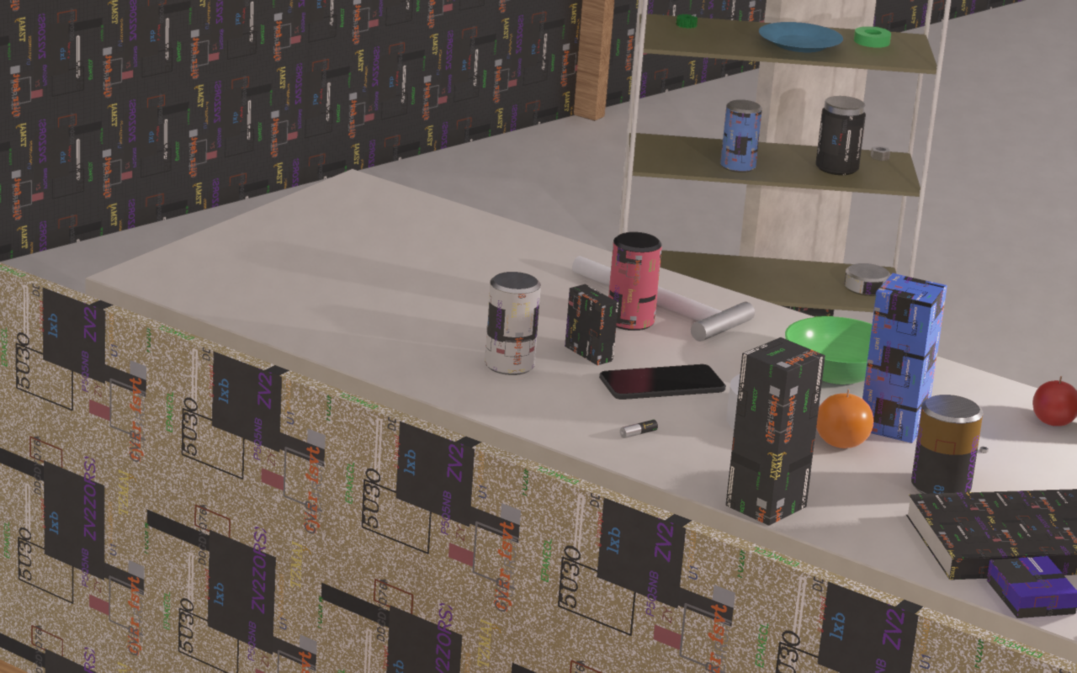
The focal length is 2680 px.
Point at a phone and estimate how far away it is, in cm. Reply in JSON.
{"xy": [662, 381], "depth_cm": 348.9}
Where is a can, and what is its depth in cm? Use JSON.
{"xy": [947, 445], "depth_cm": 321.9}
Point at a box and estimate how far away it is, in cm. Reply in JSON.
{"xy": [774, 430], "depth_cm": 311.3}
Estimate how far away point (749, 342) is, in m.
3.642
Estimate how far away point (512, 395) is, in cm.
343.7
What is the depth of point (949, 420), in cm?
320.8
